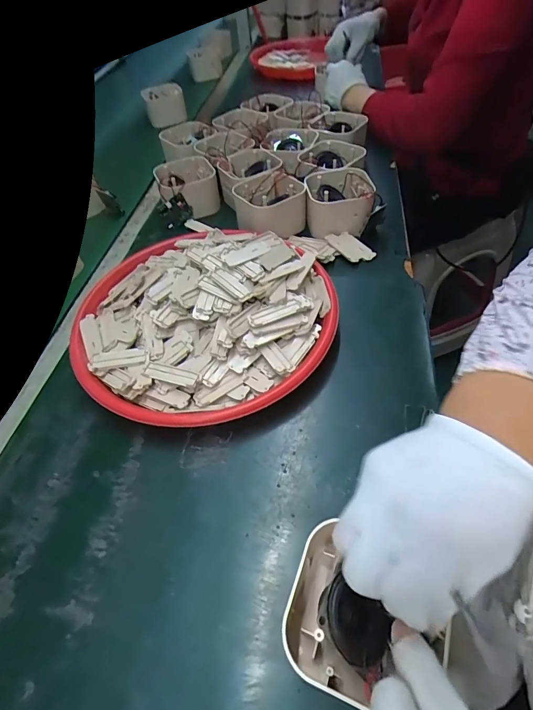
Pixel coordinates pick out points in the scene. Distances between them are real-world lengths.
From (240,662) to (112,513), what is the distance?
0.152 meters

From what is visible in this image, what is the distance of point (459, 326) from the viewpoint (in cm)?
111.3

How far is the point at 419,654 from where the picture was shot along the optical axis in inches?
7.83

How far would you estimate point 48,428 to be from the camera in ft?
1.271

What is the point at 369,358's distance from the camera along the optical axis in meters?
0.411

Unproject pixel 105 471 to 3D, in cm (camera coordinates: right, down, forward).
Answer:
(-14.7, 10.7, 35.3)

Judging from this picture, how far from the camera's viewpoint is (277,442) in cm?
35.8

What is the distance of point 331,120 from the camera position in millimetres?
696

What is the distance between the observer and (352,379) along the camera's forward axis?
15.50 inches

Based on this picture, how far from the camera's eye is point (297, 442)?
35.6 centimetres

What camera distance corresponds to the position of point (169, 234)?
0.596m

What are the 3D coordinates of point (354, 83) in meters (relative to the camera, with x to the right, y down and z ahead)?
(0.179, -0.550, 0.778)

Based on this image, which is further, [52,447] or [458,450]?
[52,447]

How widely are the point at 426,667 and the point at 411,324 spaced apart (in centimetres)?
32.2

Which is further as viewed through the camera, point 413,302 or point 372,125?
point 372,125

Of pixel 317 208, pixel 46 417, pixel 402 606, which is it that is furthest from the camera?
pixel 317 208

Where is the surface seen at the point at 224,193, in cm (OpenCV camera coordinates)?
(-6.8, -26.1, 62.1)

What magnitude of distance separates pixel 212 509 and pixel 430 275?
869 mm

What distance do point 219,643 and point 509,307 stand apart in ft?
1.034

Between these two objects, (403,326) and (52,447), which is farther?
(403,326)

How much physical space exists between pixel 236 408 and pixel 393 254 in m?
0.313

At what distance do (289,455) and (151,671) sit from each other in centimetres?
18.1

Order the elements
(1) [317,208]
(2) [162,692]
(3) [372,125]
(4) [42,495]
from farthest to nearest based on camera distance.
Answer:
(3) [372,125]
(1) [317,208]
(4) [42,495]
(2) [162,692]
